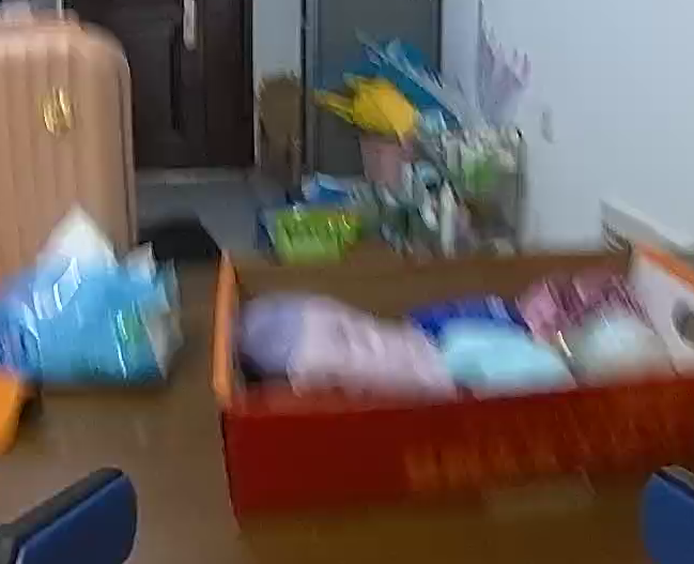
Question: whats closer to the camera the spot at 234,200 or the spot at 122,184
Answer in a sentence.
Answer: The spot at 122,184 is closest.

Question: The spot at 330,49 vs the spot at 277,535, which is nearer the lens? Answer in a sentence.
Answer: It's the spot at 277,535.

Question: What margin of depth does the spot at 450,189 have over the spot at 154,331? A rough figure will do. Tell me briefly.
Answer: 1.72 m more distance.

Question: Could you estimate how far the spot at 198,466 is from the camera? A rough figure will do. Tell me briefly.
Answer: About 0.44 m from the camera.

